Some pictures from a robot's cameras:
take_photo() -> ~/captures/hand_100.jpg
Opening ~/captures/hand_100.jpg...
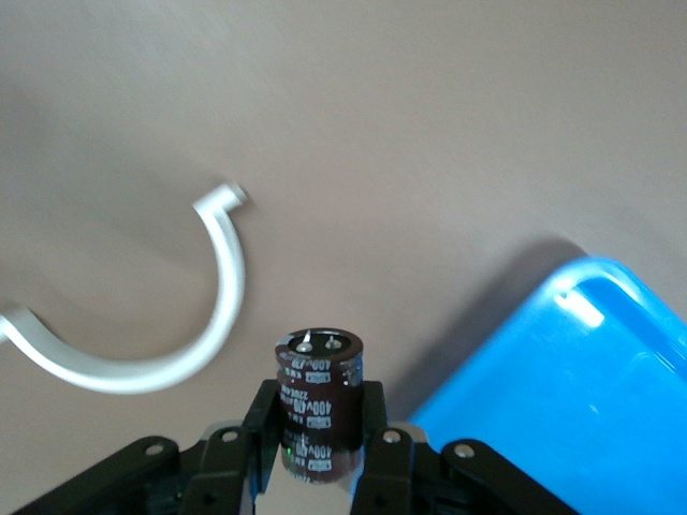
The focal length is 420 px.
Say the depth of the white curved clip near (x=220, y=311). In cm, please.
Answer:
27.2 centimetres.
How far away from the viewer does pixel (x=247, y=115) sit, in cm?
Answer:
26.4 centimetres.
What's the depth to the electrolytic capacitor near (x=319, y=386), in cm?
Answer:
13.0 centimetres.
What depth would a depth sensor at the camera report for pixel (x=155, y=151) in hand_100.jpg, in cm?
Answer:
26.7 centimetres.
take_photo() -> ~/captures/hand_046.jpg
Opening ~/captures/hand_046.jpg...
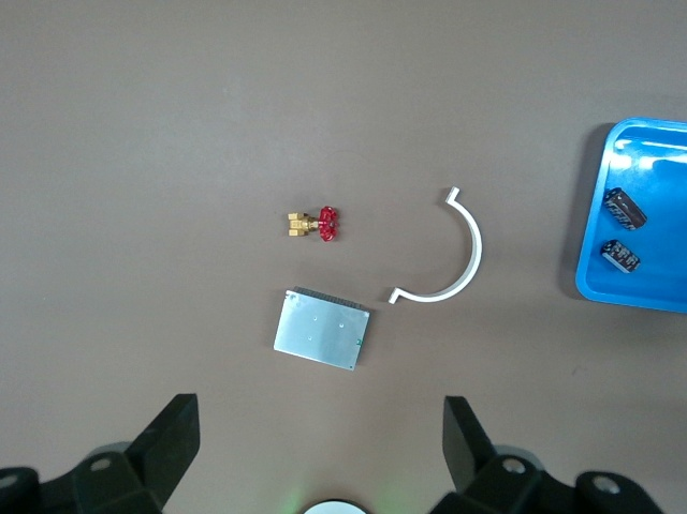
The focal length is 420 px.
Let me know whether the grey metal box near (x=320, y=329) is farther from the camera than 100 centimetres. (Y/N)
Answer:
N.
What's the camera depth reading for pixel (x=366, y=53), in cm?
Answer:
60.1 centimetres.
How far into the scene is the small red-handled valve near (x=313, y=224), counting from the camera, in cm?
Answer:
62.5 centimetres.
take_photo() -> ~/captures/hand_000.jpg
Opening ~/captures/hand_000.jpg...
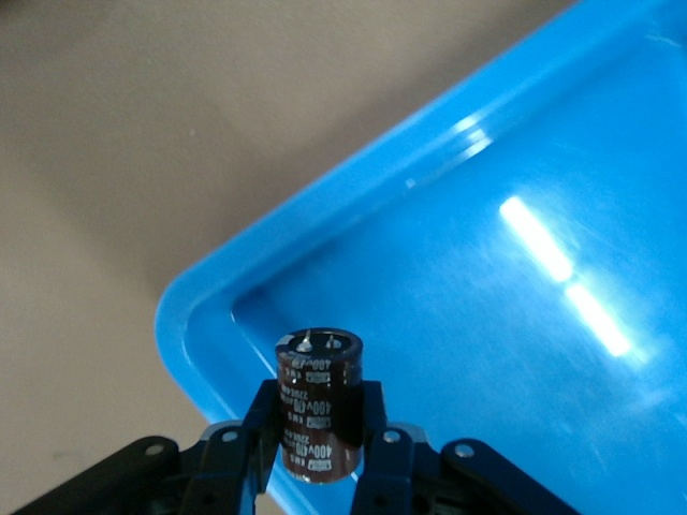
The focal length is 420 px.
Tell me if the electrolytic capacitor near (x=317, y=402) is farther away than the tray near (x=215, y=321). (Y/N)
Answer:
N.
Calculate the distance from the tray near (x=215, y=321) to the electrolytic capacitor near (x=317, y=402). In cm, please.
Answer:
7.6 centimetres.
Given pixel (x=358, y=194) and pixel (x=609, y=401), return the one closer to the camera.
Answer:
Pixel (x=358, y=194).
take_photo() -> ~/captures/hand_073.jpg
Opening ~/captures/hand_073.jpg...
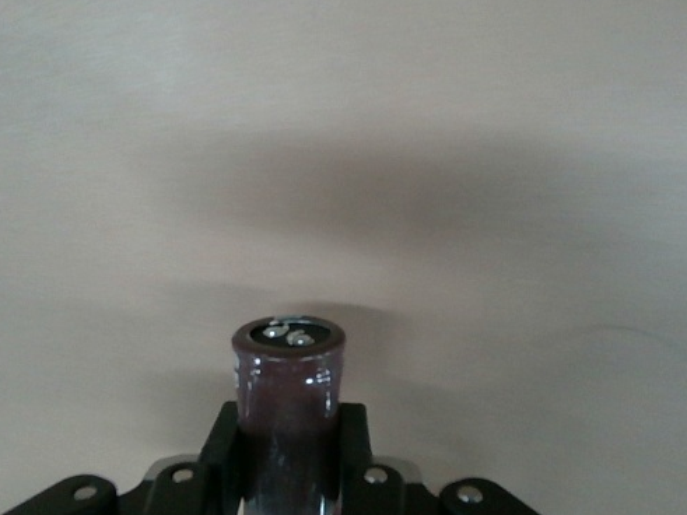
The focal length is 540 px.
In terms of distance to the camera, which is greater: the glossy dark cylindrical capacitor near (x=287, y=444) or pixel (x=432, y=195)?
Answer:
Pixel (x=432, y=195).
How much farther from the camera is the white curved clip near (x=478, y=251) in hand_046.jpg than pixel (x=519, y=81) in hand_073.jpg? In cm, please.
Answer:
45.5 centimetres.
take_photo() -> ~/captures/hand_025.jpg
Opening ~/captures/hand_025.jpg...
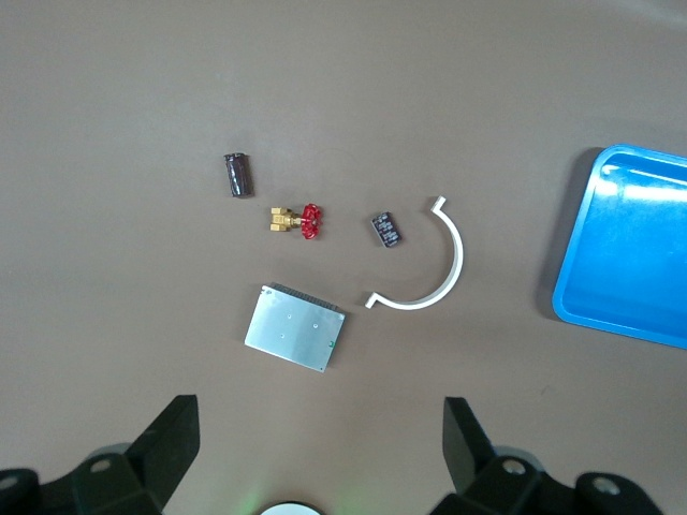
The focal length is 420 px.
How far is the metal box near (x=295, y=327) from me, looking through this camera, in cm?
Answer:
62.8 centimetres.
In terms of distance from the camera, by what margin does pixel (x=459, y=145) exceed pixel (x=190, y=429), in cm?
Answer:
46.4 centimetres.
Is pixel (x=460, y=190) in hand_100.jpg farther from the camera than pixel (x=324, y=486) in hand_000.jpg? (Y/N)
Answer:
Y.
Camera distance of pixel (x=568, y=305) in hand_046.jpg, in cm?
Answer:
64.4 centimetres.
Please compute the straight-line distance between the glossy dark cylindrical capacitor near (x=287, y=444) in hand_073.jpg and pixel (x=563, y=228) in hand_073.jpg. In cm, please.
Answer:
10.6 centimetres.
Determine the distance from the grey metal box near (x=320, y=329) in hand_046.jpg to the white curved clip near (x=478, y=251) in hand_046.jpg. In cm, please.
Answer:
26.5 centimetres.
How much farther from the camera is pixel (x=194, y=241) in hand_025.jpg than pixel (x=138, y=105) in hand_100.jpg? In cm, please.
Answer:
38.7 centimetres.
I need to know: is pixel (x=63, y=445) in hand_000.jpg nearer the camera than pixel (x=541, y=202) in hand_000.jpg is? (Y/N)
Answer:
N.
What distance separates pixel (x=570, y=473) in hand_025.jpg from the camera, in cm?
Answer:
68.3 centimetres.
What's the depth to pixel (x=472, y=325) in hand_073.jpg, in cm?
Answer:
17.9 centimetres.
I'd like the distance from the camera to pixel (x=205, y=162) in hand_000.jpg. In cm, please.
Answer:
18.1 centimetres.
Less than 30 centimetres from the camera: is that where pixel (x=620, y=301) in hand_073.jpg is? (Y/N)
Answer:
Y.
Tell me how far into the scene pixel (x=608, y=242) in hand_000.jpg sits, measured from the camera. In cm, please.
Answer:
17.1 centimetres.
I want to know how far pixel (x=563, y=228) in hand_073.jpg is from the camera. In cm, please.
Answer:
17.2 centimetres.
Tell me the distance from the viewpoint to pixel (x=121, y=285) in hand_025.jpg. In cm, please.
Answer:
66.2 centimetres.
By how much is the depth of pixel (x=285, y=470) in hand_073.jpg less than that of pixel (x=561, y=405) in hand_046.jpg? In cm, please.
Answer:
53.3 centimetres.
